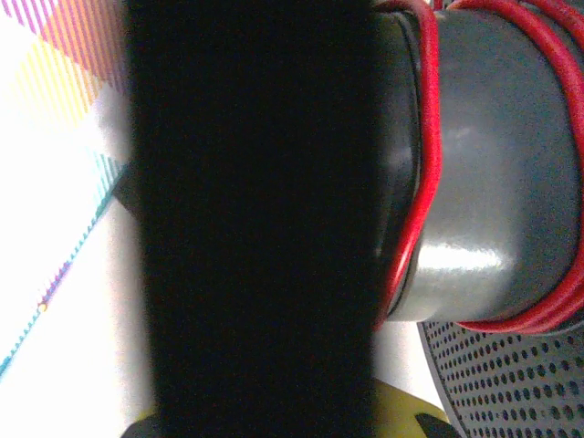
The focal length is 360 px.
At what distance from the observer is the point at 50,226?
1.704 ft

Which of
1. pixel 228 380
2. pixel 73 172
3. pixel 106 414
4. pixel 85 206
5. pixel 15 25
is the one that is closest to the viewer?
pixel 228 380

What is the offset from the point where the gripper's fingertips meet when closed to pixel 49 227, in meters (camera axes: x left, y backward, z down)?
(0.347, -0.426, -0.024)

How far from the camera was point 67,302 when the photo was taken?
50.8 centimetres

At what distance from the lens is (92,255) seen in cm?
50.7

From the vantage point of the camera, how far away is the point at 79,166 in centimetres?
50.9

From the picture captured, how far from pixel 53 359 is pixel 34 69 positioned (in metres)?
0.380

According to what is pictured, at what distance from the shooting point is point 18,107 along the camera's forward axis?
1.395 feet

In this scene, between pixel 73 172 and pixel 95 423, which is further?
pixel 73 172

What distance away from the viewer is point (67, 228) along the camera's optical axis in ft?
1.765

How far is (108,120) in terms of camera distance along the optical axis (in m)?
0.506

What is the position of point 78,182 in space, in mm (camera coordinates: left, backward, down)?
(303, -518, -54)

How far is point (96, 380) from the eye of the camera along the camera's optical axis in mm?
453

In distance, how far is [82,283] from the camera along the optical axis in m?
0.503

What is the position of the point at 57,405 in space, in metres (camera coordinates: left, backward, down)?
(0.304, -0.470, 0.246)

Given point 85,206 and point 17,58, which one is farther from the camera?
point 85,206

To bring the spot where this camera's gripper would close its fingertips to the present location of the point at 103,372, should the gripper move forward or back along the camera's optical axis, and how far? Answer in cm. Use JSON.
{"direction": "forward", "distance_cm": 35.8}

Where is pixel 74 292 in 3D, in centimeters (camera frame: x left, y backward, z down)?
(30.3, -50.6, 10.3)

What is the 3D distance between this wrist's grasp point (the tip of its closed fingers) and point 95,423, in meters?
0.473

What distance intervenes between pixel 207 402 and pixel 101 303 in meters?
0.480

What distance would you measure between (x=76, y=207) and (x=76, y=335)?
0.606 ft

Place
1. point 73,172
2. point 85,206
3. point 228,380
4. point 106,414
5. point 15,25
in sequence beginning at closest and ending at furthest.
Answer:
1. point 228,380
2. point 15,25
3. point 106,414
4. point 73,172
5. point 85,206

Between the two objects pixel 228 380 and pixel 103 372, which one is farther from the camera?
pixel 103 372

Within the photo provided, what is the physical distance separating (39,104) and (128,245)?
20.3 cm

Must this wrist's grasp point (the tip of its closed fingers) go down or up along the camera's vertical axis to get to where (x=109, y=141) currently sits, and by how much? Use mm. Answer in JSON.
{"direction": "up", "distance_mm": 150}

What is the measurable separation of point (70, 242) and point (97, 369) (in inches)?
7.86

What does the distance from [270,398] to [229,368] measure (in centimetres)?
1.3
